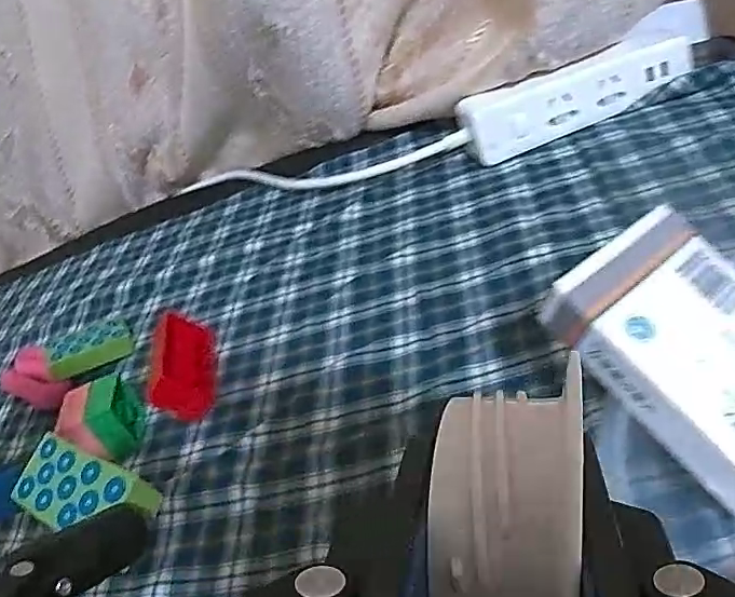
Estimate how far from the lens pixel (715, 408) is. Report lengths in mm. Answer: 181
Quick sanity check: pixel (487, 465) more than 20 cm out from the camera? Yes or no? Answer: No.
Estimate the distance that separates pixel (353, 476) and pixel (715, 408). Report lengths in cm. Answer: 15.0
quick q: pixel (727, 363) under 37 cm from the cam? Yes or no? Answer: Yes.
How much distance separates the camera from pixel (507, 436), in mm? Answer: 96
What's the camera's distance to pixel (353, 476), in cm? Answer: 27.3
